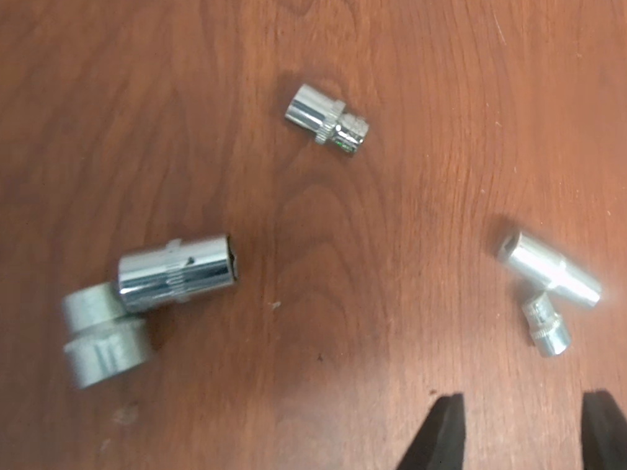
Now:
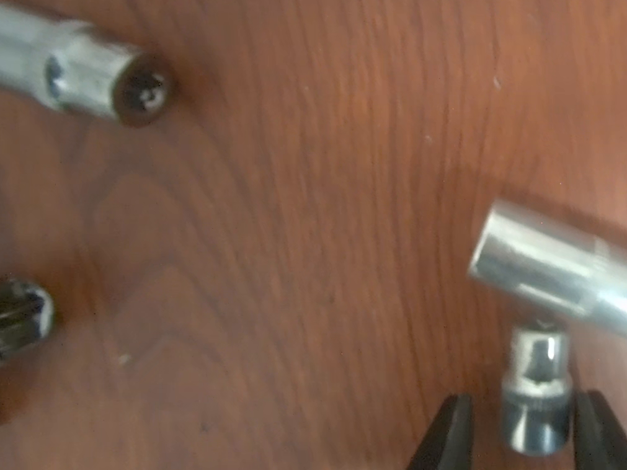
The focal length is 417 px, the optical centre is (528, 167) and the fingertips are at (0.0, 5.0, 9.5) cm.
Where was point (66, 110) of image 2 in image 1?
[322, 142]
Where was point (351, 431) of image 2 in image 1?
[416, 361]
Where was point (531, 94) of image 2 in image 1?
[529, 177]
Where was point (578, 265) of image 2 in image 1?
[554, 264]
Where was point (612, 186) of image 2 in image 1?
[560, 226]
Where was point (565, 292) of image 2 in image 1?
[549, 272]
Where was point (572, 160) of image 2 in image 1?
[544, 211]
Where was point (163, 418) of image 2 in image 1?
[291, 351]
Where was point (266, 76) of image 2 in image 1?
[408, 145]
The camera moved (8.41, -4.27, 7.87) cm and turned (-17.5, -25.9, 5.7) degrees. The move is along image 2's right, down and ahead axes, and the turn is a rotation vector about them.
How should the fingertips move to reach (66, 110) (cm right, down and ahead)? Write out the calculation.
In image 1: (322, 142)
Lens distortion: small
With the camera's turn undone = (322, 142) rotated by (17.5, 25.9, -5.7) degrees = (513, 27)
Disparity in x = 513 - 66 = 447 px
Pixels from centre = 513 - 528 = -15 px
Depth = (focal length * move right - pixels from centre * move ahead) / disparity = (417 * 8.41 - (-15) * 7.87) / 447 = (3506.97 - (-118.05)) / 447 = 3625.02 / 447 = 8.1 cm
Right of the camera = (x - centre x) * depth / focal length = (66 - 528) * 8.1 / 417 = -9.0 cm
Down from the camera = (y - centre y) * depth / focal length = (110 - 167) * 8.1 / 417 = -1.1 cm
From the fingertips = (right, down, depth) - fingertips = (-9.0, -1.1, 8.1) - (0.0, 5.0, 9.5) = (-9.0, -6.1, -1.4) cm
Between the fingers? no
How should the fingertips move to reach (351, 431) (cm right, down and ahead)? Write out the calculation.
In image 1: (416, 361)
Lens distortion: small
With the camera's turn undone = (416, 361) rotated by (17.5, 25.9, -5.7) degrees = (623, 219)
Disparity in x = 623 - 351 = 272 px
Pixels from centre = 623 - 528 = 95 px
Depth = (focal length * move right - pixels from centre * move ahead) / disparity = (417 * 8.41 - 95 * 7.87) / 272 = (3506.97 - 747.65) / 272 = 2759.32 / 272 = 10.1 cm
Right of the camera: about -4.3 cm
Down from the camera: about 6.0 cm
From the fingertips = (right, down, depth) - fingertips = (-4.3, 6.0, 10.1) - (0.0, 5.0, 9.5) = (-4.3, 1.0, 0.6) cm
Between the fingers? maybe
